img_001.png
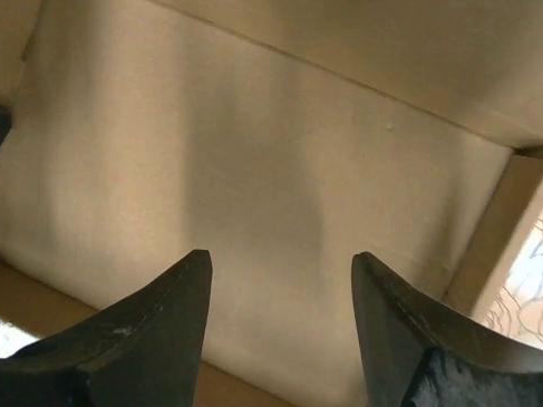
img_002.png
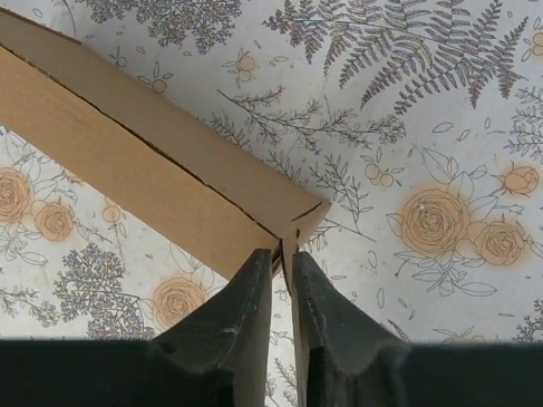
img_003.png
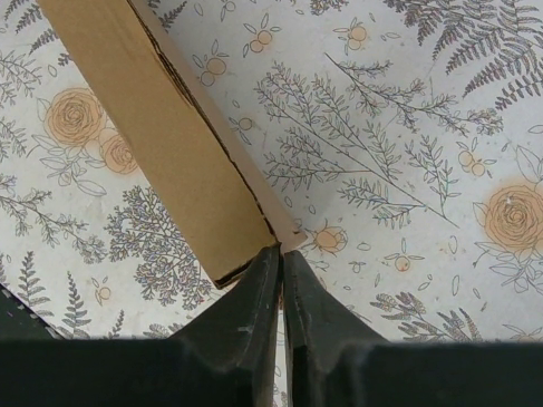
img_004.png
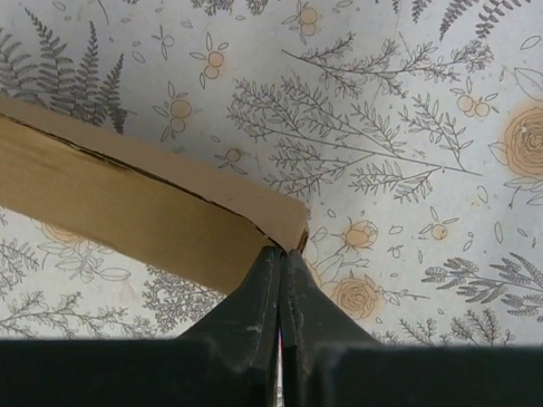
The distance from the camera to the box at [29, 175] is 0.170 m.
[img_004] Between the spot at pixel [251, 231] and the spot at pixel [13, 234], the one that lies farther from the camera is the spot at pixel [13, 234].
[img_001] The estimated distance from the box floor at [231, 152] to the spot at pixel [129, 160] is 0.043 m.
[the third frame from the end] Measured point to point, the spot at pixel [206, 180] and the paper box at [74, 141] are 0.056 m apart.
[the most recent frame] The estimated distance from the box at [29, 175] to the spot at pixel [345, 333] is 0.135 m.
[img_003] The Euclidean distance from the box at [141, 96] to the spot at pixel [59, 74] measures 0.178 m.
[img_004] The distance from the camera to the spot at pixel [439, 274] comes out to 0.289 m.
